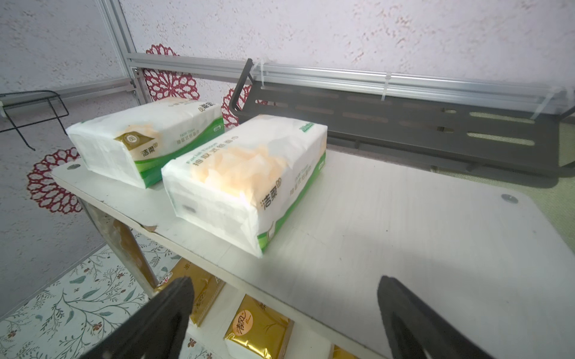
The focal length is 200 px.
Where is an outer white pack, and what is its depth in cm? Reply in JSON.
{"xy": [236, 185], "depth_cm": 12.7}
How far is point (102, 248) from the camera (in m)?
0.574
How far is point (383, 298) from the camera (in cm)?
9.3
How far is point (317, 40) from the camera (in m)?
0.380
